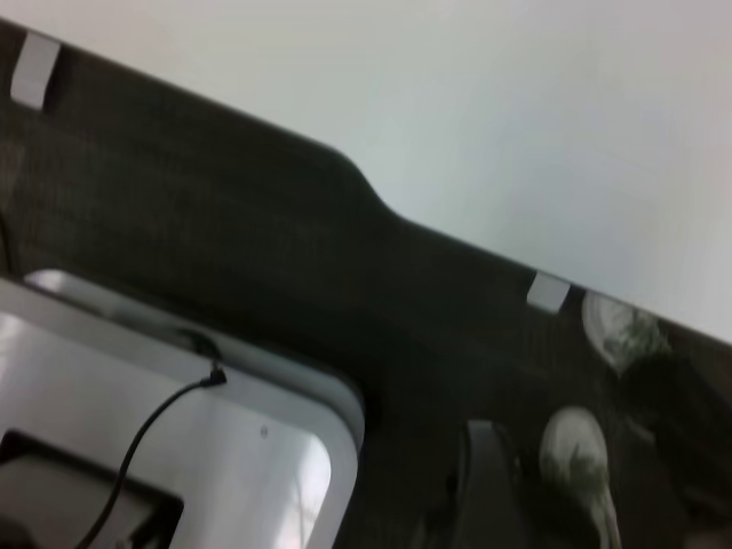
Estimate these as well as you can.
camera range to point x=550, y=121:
0.431 m
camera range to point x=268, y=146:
1.409 m
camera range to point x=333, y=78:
0.438 m
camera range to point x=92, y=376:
0.892 m
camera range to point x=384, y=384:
1.404 m
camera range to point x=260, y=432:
0.866 m
